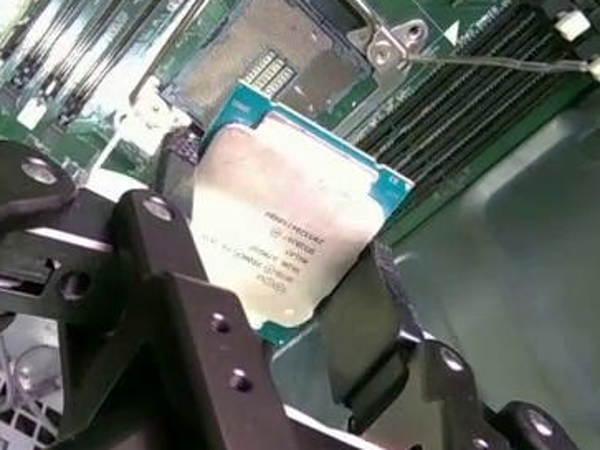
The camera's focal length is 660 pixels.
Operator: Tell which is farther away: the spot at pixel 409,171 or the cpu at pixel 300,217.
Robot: the spot at pixel 409,171
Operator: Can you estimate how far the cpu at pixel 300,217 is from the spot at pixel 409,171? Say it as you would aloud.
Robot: twelve centimetres
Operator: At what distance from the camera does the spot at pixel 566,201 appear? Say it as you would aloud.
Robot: twenty-four centimetres
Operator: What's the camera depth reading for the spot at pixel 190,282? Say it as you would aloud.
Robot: nine centimetres
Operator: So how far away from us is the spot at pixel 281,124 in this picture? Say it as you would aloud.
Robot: fifteen centimetres
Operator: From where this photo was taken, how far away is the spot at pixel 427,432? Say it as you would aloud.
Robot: eleven centimetres
